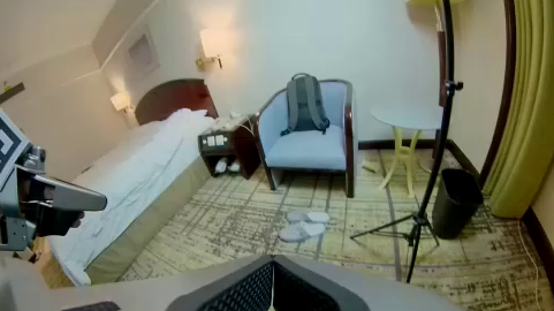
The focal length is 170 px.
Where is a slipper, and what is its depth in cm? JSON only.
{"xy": [295, 233], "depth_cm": 105.7}
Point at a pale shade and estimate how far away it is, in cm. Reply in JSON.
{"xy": [121, 101], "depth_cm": 253.7}
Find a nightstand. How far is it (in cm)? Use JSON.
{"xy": [233, 143], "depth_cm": 157.9}
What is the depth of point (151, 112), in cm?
252.3
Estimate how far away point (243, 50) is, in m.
1.499
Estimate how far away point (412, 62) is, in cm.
104.4
